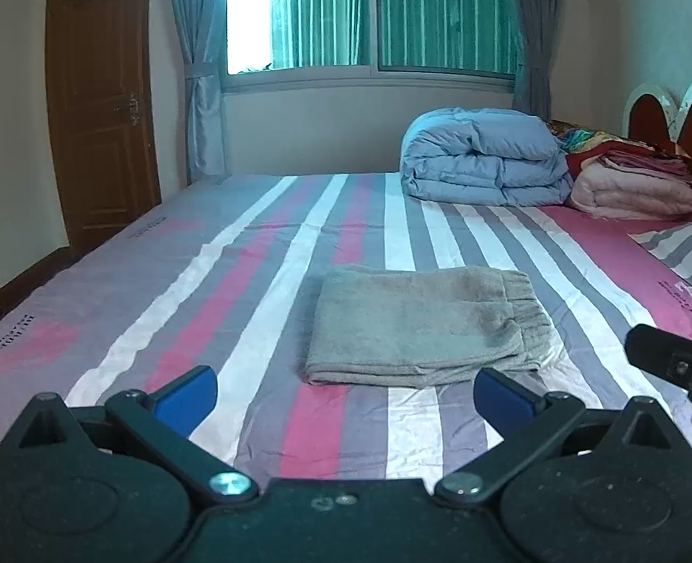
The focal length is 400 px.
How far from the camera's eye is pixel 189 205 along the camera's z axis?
1.182 m

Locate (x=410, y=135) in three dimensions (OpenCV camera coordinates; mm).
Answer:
(212, -477, 1203)

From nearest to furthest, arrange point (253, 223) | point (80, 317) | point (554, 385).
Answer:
point (554, 385) → point (80, 317) → point (253, 223)

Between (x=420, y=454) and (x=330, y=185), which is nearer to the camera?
(x=420, y=454)

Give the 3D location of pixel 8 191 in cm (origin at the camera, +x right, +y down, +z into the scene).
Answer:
(-196.7, -53.2, 159.0)

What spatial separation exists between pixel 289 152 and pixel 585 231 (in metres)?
1.488

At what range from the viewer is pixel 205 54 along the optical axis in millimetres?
1620

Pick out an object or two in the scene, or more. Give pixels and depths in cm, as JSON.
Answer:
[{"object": "wooden door", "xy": [98, 108], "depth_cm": 179.3}, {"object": "folded blue duvet", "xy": [484, 156], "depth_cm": 110.8}, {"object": "striped bed", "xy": [251, 257], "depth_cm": 80.5}]

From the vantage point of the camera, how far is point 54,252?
209.4 cm

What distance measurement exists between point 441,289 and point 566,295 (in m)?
0.262

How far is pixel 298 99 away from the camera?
1826 millimetres

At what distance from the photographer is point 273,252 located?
32.53 inches

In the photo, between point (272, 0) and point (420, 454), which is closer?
point (420, 454)

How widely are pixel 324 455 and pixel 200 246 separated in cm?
65.5

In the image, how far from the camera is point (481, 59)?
1.759 metres

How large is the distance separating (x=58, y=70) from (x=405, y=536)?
274.7 cm

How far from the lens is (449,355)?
0.443 m

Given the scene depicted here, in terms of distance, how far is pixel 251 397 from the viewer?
0.424 metres
